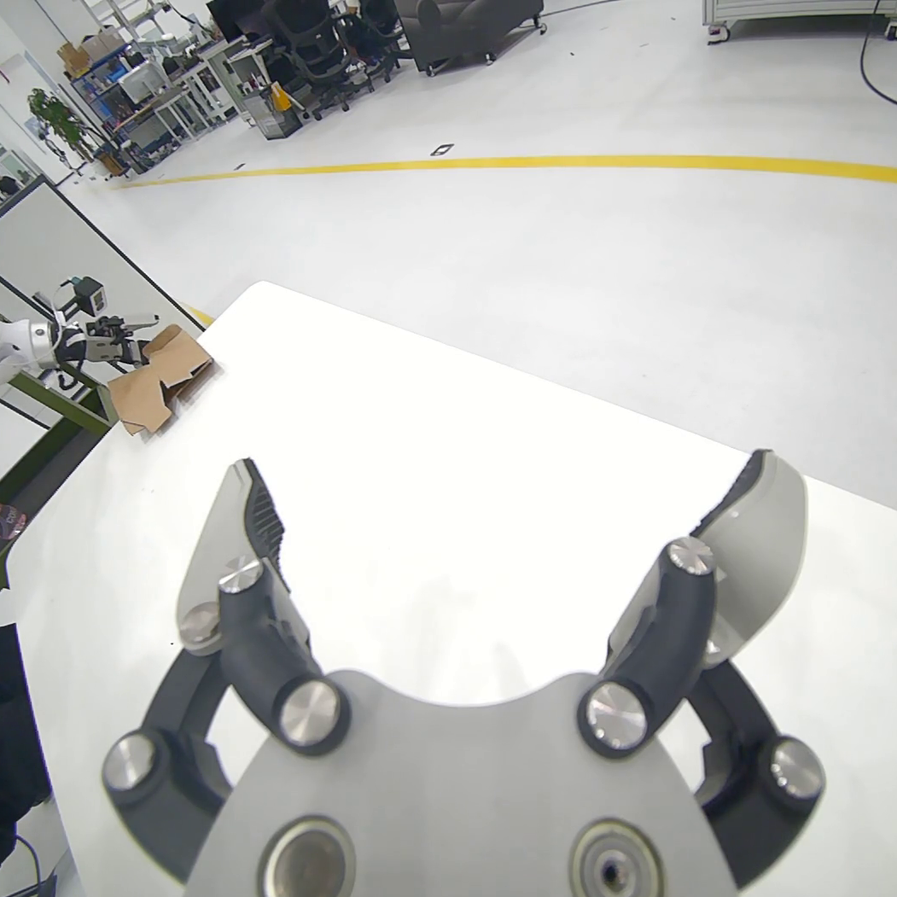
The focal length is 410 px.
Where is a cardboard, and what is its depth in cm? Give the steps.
Location: (144, 393)
Opposite edges: (121, 419), (196, 343)
Span in pixels = √((196 − 121)² + (419 − 343)²) = 107 px
True span ≈ 15.1 cm
Depth = focal length × true span ÷ span in pixels = 410 × 15.1 ÷ 107 = 57.9 cm
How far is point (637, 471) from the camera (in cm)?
30.9
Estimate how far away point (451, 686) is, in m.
0.276
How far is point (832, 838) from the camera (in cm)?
17.3
